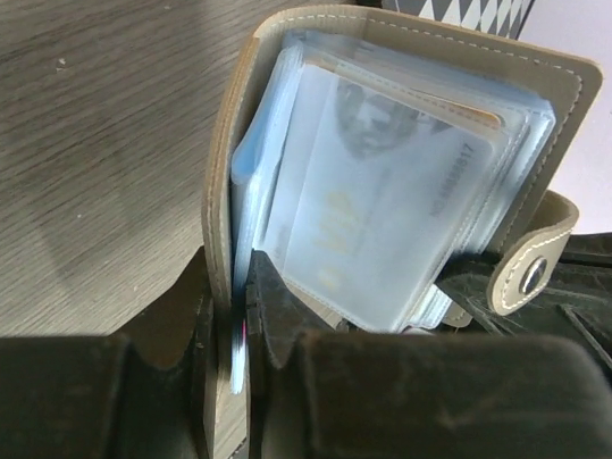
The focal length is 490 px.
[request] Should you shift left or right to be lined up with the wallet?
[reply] right
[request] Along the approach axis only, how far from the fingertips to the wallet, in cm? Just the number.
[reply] 1.3
